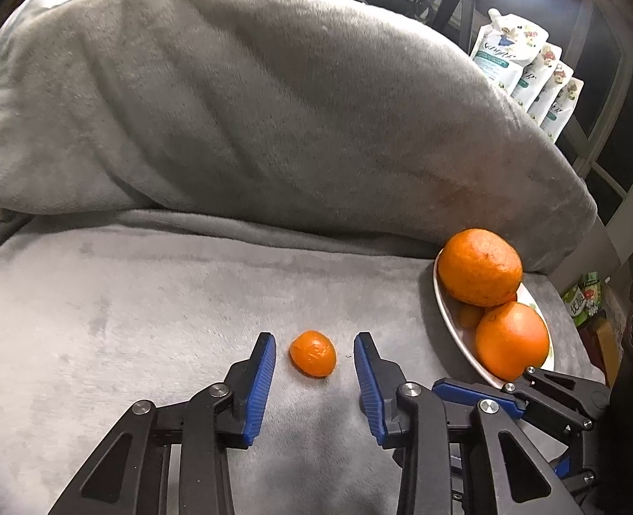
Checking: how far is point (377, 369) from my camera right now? 9.0 centimetres
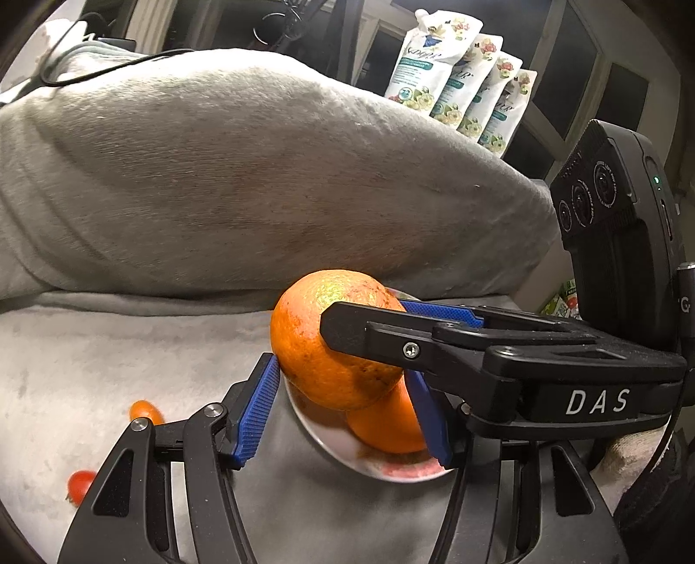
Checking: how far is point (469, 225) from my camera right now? 25.7 centimetres
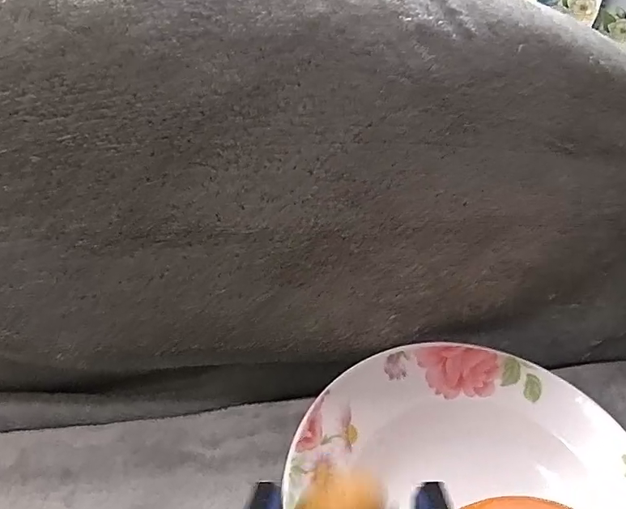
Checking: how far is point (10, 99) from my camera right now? 11.9 centimetres
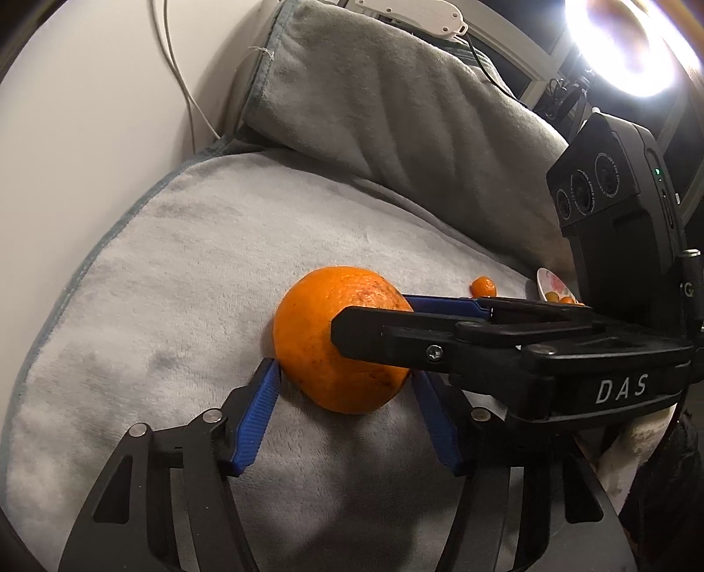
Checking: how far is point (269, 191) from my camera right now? 22.2 centimetres
